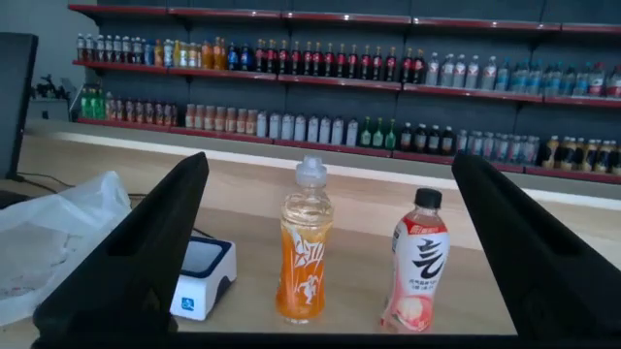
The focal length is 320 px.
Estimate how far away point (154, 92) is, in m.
2.46
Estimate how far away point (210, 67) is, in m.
2.20
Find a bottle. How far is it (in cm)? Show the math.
Location: (421, 243)
Opposite edges: (393, 258), (443, 265)
Apparent span = √((443 - 393)² + (265 - 258)²) = 50 px
True span ≈ 5.3 cm
Distance from the camera = focal length · true span / apparent span = 320 · 5.3 / 50 = 33.9 cm
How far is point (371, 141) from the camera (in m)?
2.26
